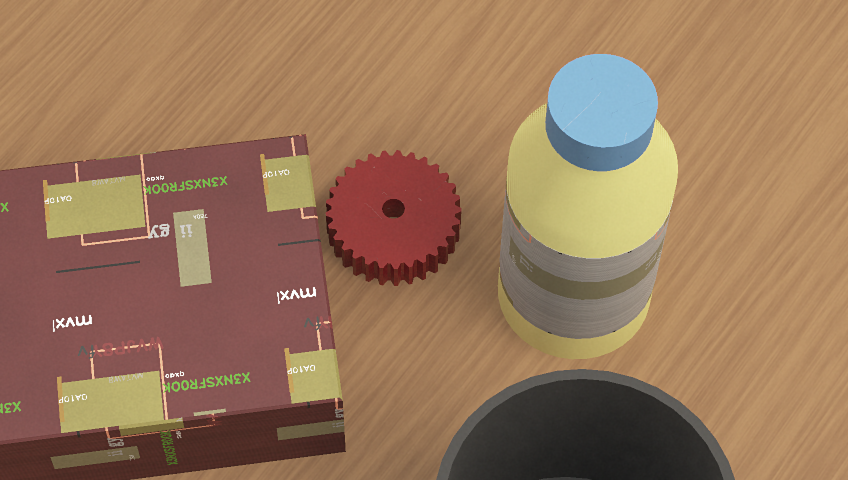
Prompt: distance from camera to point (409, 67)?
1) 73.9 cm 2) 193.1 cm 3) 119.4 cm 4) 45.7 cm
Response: 1)

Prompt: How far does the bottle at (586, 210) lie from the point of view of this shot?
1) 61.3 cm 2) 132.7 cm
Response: 1)

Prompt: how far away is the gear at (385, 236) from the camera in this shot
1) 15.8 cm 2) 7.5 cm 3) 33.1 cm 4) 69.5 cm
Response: 4)

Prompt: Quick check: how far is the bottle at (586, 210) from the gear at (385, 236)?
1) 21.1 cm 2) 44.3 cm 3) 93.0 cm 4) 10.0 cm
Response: 4)

